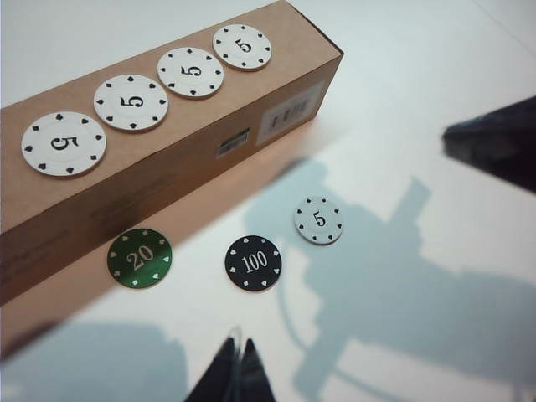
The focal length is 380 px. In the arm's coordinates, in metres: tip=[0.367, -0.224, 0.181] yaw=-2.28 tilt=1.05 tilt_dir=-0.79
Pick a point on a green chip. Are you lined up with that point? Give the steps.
Green chip: at (140, 253)
Where the gripper would land if it went straight down: (217, 395)
Offset right in the image ~ -0.058 m
Offset up in the image ~ 0.078 m
Image right, in the arm's axes = (cos(yaw), sin(yaw)) = (cos(-2.28), sin(-2.28)) = (-0.651, -0.759)
Image up, in the arm's axes = (-sin(yaw), cos(yaw)) = (0.759, -0.651)
Move = offset right * image right + offset up * image up = -0.058 * (-0.651, -0.759) + 0.078 * (0.759, -0.651) = (0.097, -0.007) m
New position = tip + move = (0.367, -0.224) + (0.097, -0.007) = (0.464, -0.231) m
Length of the move = sqrt(0.097**2 + (-0.007)**2) = 0.097 m
Lined up (within 0.02 m)? 0.097 >= 0.02, so no
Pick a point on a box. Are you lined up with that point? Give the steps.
Box: at (56, 219)
Where the gripper would land if it went straight down: (217, 395)
Offset right in the image ~ -0.088 m
Offset up in the image ~ 0.071 m
Image right, in the arm's axes = (cos(yaw), sin(yaw)) = (cos(-2.28), sin(-2.28)) = (-0.651, -0.759)
Image up, in the arm's axes = (-sin(yaw), cos(yaw)) = (0.759, -0.651)
Move = offset right * image right + offset up * image up = -0.088 * (-0.651, -0.759) + 0.071 * (0.759, -0.651) = (0.111, 0.021) m
New position = tip + move = (0.367, -0.224) + (0.111, 0.021) = (0.478, -0.203) m
Length of the move = sqrt(0.111**2 + 0.021**2) = 0.113 m
Lined up (within 0.02 m)? 0.113 >= 0.02, so no
